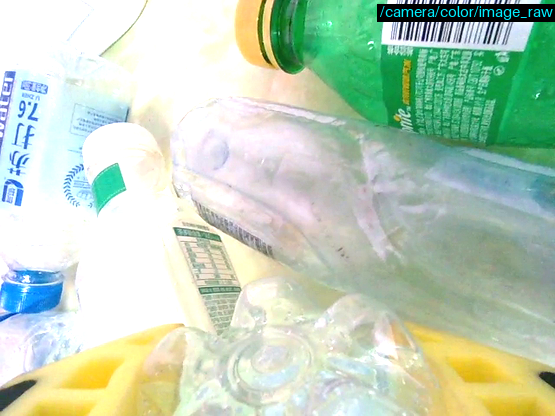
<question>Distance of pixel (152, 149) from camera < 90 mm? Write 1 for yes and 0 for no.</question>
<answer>0</answer>
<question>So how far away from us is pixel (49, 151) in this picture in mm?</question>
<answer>Around 180 mm.</answer>
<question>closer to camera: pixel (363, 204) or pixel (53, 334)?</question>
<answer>Closer: pixel (363, 204)</answer>
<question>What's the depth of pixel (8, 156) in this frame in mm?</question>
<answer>Around 180 mm.</answer>
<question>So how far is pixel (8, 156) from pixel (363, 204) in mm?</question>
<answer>Close to 193 mm.</answer>
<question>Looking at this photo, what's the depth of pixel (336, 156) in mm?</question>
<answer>Maybe 96 mm.</answer>
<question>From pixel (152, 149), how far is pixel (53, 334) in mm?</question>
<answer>They're about 118 mm apart.</answer>
